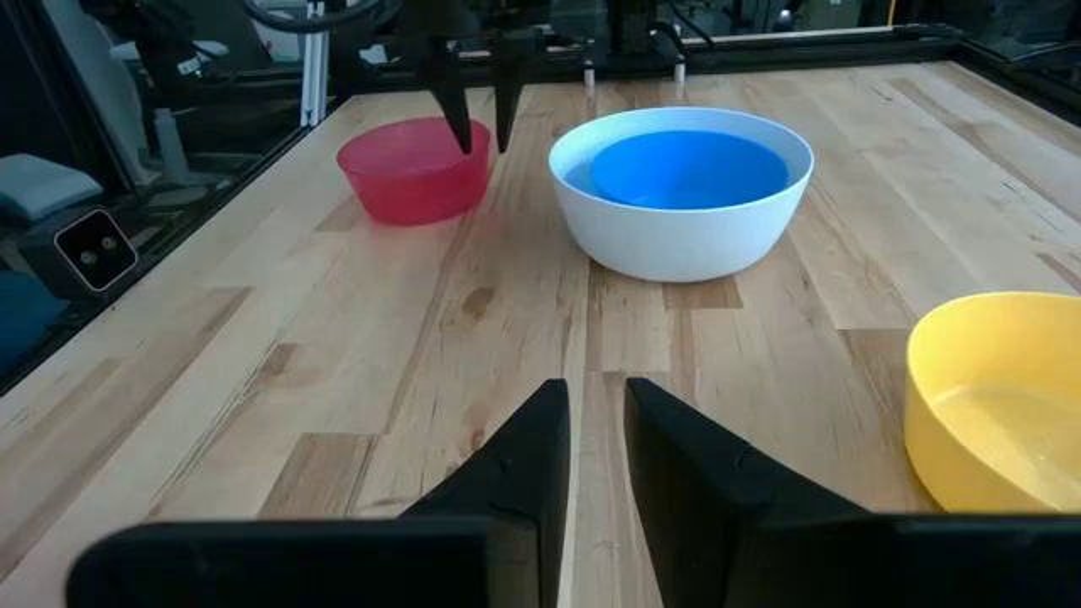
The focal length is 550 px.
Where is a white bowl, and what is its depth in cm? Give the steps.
Pixel: (676, 238)
Opposite edges: (556, 194), (804, 194)
Size in the image = 804 − 556 = 248 px
Actual size ≈ 14.1 cm
Depth = focal length × actual size / size in the image = 550 × 14.1 / 248 = 31.3 cm
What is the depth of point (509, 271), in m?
0.362
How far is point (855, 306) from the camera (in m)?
0.306
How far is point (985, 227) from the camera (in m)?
0.357
